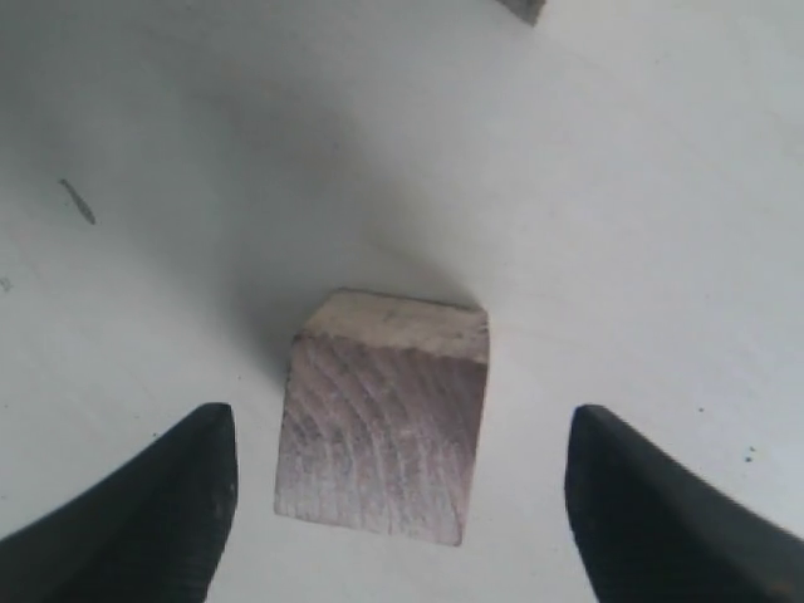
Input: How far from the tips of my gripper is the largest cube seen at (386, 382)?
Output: 0.5 inches
